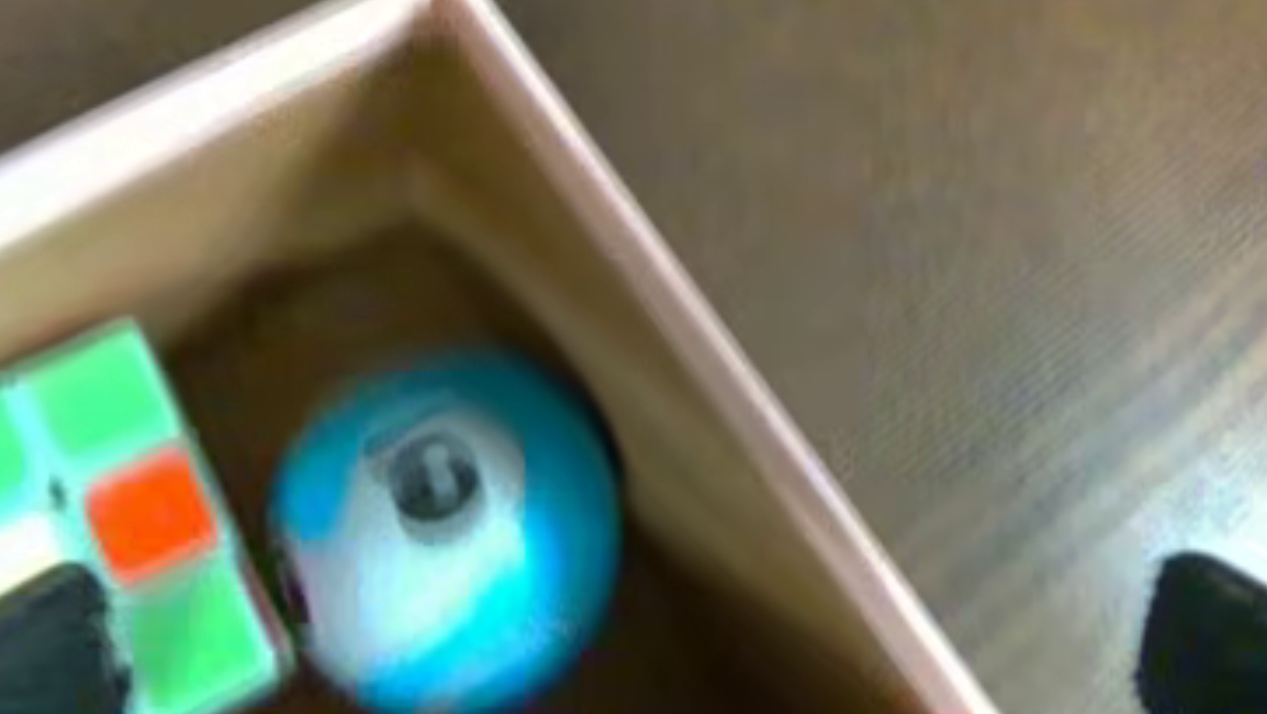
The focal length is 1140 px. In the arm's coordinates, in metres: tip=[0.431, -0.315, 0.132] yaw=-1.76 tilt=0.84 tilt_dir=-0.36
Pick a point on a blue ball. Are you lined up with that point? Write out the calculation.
Blue ball: at (446, 509)
Going straight down, the gripper lands at: (533, 636)
Gap right in the picture ~ -0.015 m
Gap up in the picture ~ 0.018 m
Picture right, in the arm's axes = (cos(yaw), sin(yaw)) = (cos(-1.76), sin(-1.76)) = (-0.188, -0.982)
Picture up, in the arm's axes = (-sin(yaw), cos(yaw)) = (0.982, -0.188)
Move = gap right * picture right + gap up * picture up = -0.015 * (-0.188, -0.982) + 0.018 * (0.982, -0.188) = (0.020, 0.011) m
New position = tip + move = (0.431, -0.315) + (0.020, 0.011) = (0.451, -0.304) m
Distance to move = sqrt(0.020**2 + 0.011**2) = 0.023 m
Lined up (within 0.02 m)? 0.023 >= 0.02, so no
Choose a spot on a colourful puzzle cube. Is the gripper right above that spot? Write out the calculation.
Colourful puzzle cube: at (43, 474)
Going straight down, the gripper lands at: (533, 636)
Gap right in the picture ~ -0.071 m
Gap up in the picture ~ 0.021 m
Picture right, in the arm's axes = (cos(yaw), sin(yaw)) = (cos(-1.76), sin(-1.76)) = (-0.188, -0.982)
Picture up, in the arm's axes = (-sin(yaw), cos(yaw)) = (0.982, -0.188)
Move = gap right * picture right + gap up * picture up = -0.071 * (-0.188, -0.982) + 0.021 * (0.982, -0.188) = (0.034, 0.066) m
New position = tip + move = (0.431, -0.315) + (0.034, 0.066) = (0.465, -0.249) m
Distance to move = sqrt(0.034**2 + 0.066**2) = 0.074 m
Lined up (within 0.02 m)? 0.074 >= 0.02, so no
